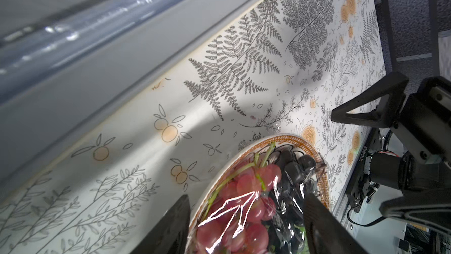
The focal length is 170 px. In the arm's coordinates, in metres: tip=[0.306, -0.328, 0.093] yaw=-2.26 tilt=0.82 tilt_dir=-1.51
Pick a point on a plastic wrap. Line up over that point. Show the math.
Plastic wrap: pixel (250, 223)
Going straight down, the gripper lands at: (212, 179)
Gap right in the image ≈ 0.030 m
Gap up in the image ≈ -0.038 m
Image right, in the arm's axes = (cos(yaw), sin(yaw)) = (cos(-2.26), sin(-2.26)) = (-0.636, -0.772)
Image up, in the arm's axes = (-sin(yaw), cos(yaw)) = (0.772, -0.636)
Move = gap right × image right + gap up × image up = 0.030 × (-0.636, -0.772) + (-0.038) × (0.772, -0.636) = (-0.048, 0.001) m
Target = tip + move = (0.306, -0.328) + (-0.048, 0.001) = (0.258, -0.327) m
Distance to move = √((-0.048)² + 0.001²) = 0.048 m
Already lined up (within 0.02 m)? 0.048 ≥ 0.02, so no
